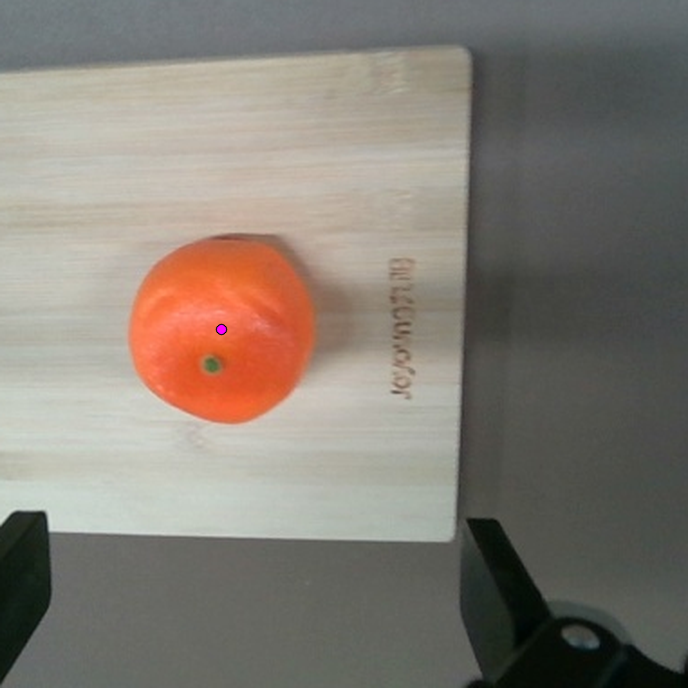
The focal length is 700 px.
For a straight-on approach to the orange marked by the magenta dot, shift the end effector 0.7 inches to the left and 1.6 inches up.
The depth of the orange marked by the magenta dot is 10.2 inches.
